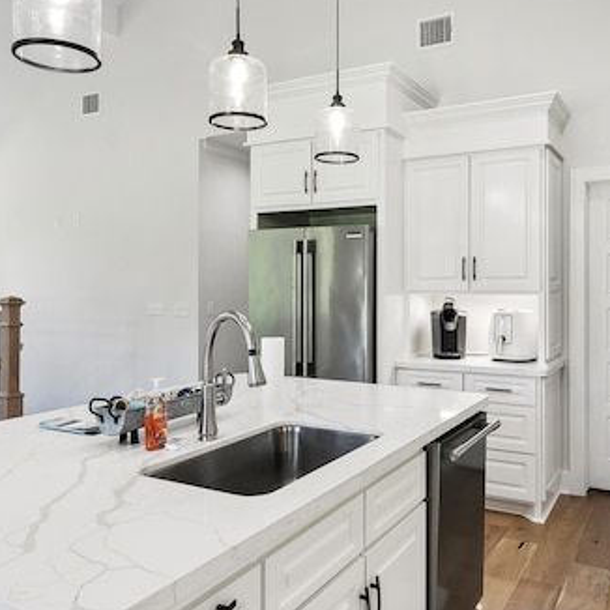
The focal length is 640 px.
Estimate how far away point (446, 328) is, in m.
4.184
